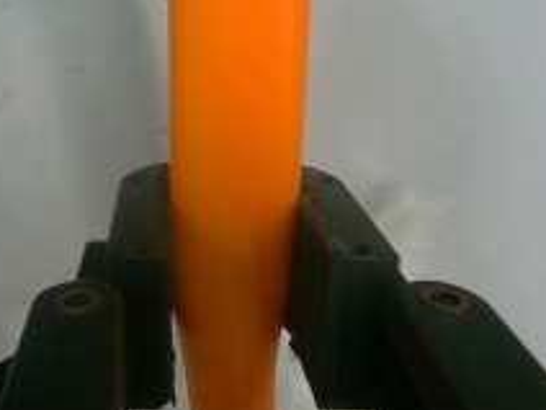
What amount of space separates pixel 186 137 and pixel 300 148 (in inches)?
0.73

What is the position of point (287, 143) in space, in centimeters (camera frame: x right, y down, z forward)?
(0.2, -1.0, 8.9)

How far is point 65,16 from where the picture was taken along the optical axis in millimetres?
210

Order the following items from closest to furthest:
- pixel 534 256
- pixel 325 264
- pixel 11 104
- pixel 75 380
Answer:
pixel 75 380 < pixel 325 264 < pixel 11 104 < pixel 534 256

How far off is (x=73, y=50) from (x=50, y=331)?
173mm

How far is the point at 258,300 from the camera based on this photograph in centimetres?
9.4

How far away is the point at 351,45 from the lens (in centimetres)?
22.6

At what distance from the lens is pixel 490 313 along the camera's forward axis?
75 mm

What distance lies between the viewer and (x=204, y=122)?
3.33 inches

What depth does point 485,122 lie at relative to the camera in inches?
8.96

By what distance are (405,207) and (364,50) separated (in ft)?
0.21

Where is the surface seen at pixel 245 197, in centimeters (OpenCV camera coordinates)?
(-0.5, -0.1, 8.8)

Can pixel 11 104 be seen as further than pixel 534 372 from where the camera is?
Yes

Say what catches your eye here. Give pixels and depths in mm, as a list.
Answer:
- brush [238, 65]: 83 mm

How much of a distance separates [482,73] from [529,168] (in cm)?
4.0

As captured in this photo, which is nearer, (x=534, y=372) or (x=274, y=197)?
(x=534, y=372)

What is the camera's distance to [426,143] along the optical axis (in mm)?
223

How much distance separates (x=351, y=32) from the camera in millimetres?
227
